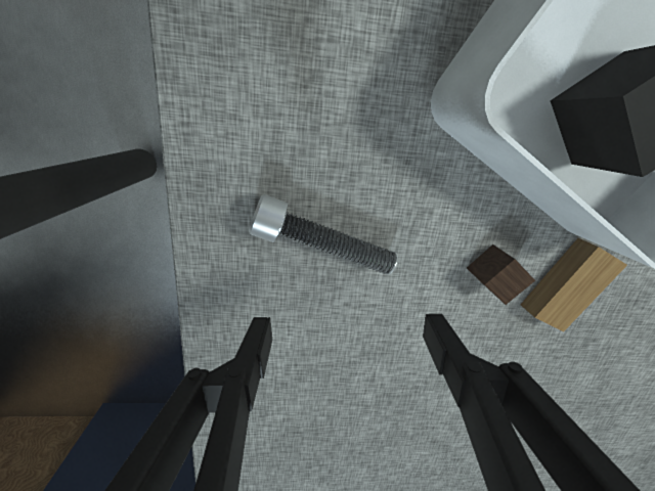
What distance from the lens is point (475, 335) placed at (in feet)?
0.999

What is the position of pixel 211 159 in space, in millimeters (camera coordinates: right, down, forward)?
(-83, -62, 221)

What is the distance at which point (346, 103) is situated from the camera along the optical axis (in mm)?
214

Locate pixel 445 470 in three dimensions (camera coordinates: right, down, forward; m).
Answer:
(0.147, 0.280, 0.385)

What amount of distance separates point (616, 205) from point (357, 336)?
0.247 metres

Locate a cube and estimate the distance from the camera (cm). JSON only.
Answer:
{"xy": [612, 116], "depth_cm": 18.4}

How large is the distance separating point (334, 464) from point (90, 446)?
4.155 feet

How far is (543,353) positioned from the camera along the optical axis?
32.2 centimetres

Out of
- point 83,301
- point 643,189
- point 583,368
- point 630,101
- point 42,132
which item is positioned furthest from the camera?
point 83,301

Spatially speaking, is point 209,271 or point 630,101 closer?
point 630,101

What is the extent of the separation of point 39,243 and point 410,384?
4.147 ft

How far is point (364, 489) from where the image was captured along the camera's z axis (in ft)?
1.270

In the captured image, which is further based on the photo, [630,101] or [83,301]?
[83,301]

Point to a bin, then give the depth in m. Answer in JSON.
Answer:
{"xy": [531, 117], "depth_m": 0.225}

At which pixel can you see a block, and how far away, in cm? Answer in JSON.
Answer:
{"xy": [500, 273], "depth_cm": 24.3}

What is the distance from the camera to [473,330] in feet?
0.991

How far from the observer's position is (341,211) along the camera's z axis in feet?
0.800

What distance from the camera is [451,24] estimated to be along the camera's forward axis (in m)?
0.201

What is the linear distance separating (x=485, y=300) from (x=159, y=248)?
106.3cm

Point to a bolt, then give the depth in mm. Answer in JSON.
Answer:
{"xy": [317, 236], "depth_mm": 225}

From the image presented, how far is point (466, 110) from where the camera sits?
175mm
